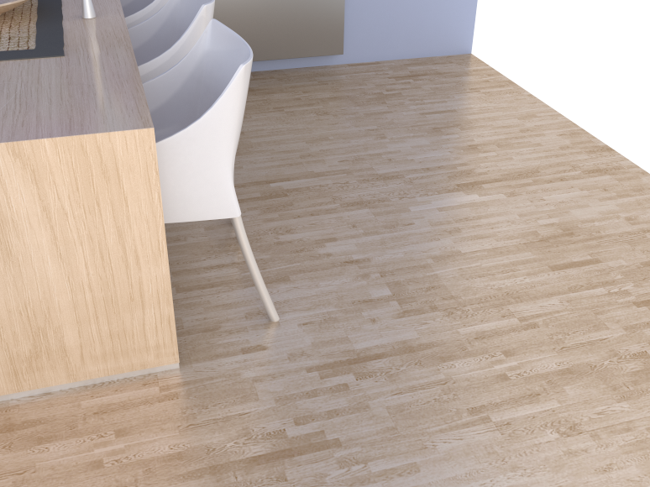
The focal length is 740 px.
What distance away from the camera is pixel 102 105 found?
5.89 feet

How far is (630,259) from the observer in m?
2.57

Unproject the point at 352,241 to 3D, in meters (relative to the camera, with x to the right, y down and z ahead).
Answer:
(0.10, -0.01, 2.64)

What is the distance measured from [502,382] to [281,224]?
1.04 m

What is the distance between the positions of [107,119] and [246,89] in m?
0.39

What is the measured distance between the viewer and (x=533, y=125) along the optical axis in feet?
11.7

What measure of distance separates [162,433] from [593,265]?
153 cm

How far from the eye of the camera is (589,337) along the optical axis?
2.21 meters

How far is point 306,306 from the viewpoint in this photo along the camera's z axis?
7.61 ft

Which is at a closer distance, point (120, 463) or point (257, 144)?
point (120, 463)

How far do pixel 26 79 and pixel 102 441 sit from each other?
3.11 ft

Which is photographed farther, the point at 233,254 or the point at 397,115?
the point at 397,115

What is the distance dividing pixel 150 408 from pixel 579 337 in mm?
1239

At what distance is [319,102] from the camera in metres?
3.77

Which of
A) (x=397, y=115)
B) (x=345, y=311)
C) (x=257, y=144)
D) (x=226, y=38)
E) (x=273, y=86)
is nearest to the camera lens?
(x=226, y=38)

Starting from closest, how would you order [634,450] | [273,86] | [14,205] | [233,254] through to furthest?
[14,205], [634,450], [233,254], [273,86]

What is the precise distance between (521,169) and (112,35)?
1.76 m

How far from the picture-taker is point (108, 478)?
5.75 ft

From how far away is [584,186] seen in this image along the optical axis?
3025 millimetres

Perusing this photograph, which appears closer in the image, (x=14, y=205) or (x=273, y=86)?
(x=14, y=205)

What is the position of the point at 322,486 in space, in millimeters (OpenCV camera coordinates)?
(-5, 561, 1739)

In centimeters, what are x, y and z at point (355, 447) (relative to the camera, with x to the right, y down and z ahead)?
(8, 50, 184)

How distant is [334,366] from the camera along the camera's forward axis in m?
2.09
